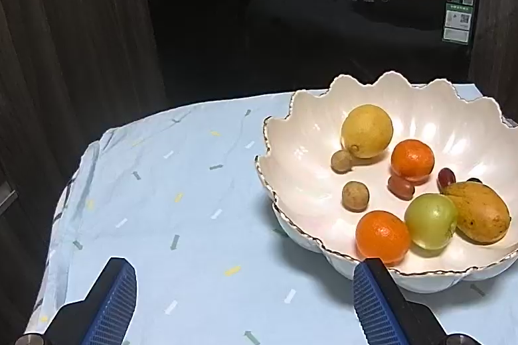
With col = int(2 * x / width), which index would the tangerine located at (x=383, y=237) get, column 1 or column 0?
Column 1
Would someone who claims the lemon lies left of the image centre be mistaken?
Yes
